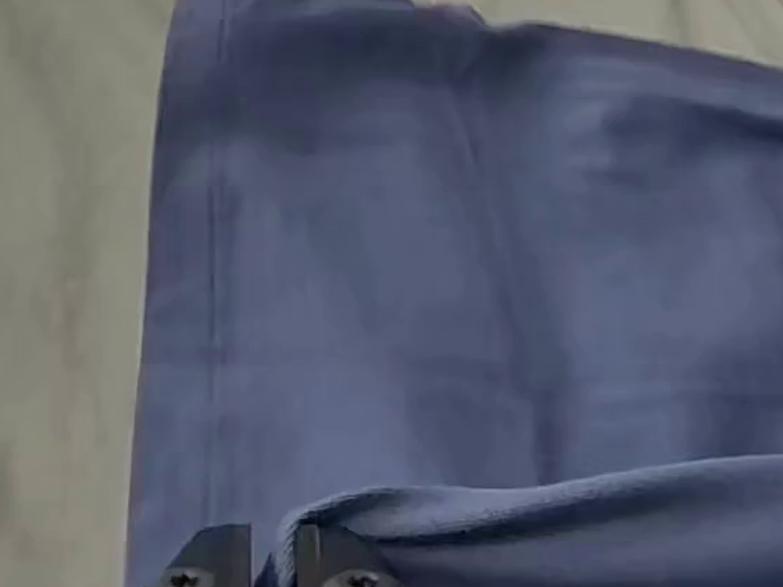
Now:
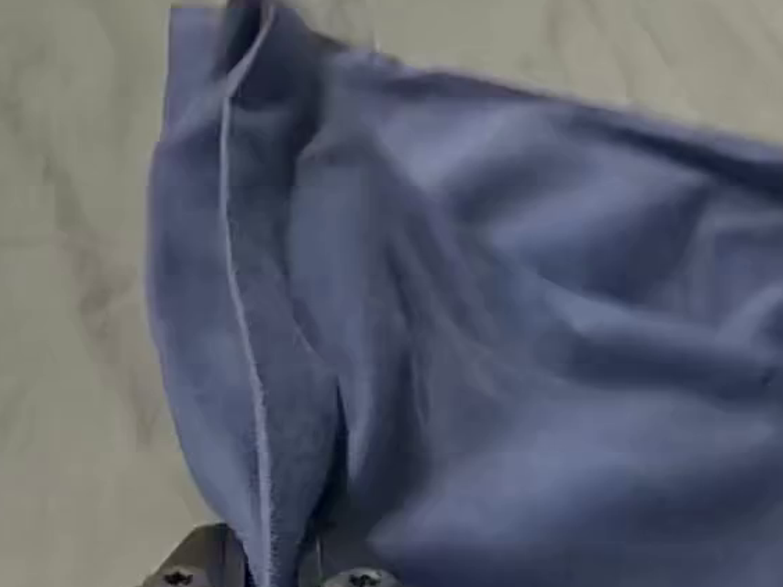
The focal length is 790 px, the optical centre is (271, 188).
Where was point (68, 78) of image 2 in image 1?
out of view
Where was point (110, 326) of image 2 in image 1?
out of view
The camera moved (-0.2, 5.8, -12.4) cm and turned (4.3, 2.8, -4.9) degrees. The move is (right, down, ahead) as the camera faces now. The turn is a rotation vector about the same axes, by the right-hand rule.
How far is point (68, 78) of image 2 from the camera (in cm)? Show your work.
In image 1: out of view, so can't triangulate
Depth ≈ 32.2 cm
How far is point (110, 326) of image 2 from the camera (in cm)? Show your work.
In image 1: out of view, so can't triangulate
Depth ≈ 24.2 cm
